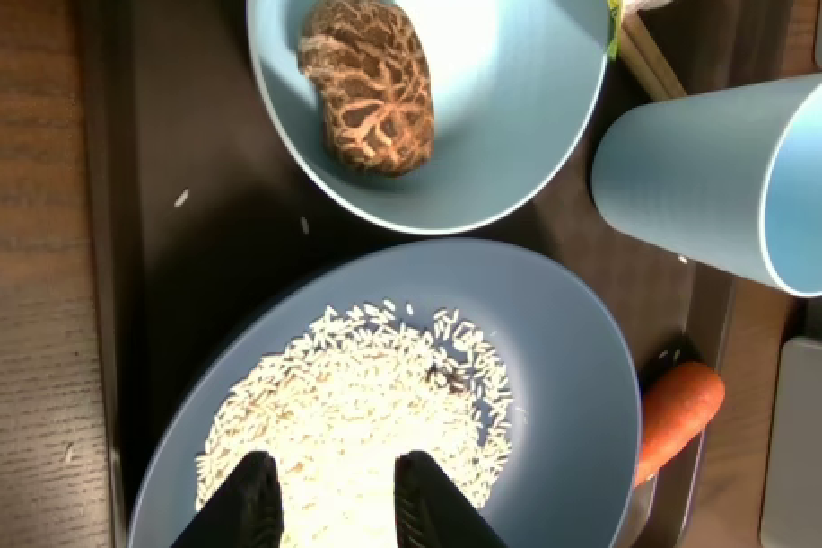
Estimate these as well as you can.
- Would swinging the camera left bring the light-blue cup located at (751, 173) closer to the middle of the image?
- no
- Which direction, right or left as seen in the image, should the light-blue cup be nudged to get it farther from the rice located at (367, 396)?
- right
- With pixel rows counted downward from the top edge, which has the larger row number, the light-blue cup or the rice?
- the rice
- If you stood beside the camera facing the same way as the lens, which side is the brown serving tray located at (200, 261) on, left or right?
- left
- Does the part of the brown serving tray located at (200, 261) lie within pixel columns width / 2 to width?
- no
